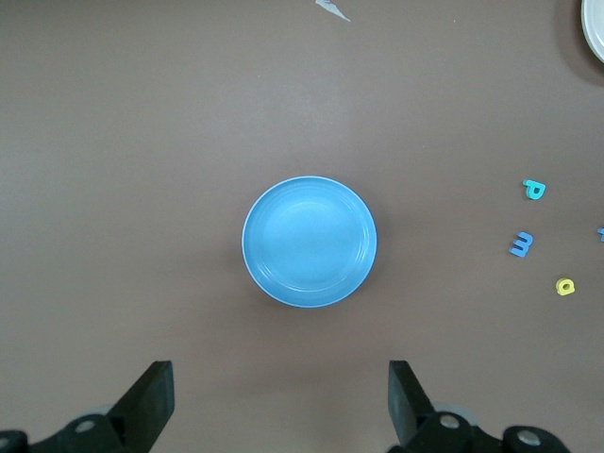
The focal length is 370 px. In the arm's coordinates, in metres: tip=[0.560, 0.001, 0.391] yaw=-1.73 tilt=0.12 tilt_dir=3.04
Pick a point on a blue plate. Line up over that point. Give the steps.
Blue plate: pixel (309, 241)
Going straight down, the gripper lands at: (296, 218)
Gap right in the image: about 0.019 m
Gap up in the image: about -0.034 m
Image right, in the arm's axes = (cos(yaw), sin(yaw)) = (cos(-1.73), sin(-1.73)) = (-0.159, -0.987)
Image up, in the arm's axes = (-sin(yaw), cos(yaw)) = (0.987, -0.159)
Move = gap right * image right + gap up * image up = 0.019 * (-0.159, -0.987) + (-0.034) * (0.987, -0.159) = (-0.037, -0.013) m
New position = tip + move = (0.560, 0.001) + (-0.037, -0.013) = (0.523, -0.012) m
Distance to move = sqrt((-0.037)^2 + (-0.013)^2) = 0.039 m
Already lined up (within 0.02 m)? 0.039 >= 0.02, so no
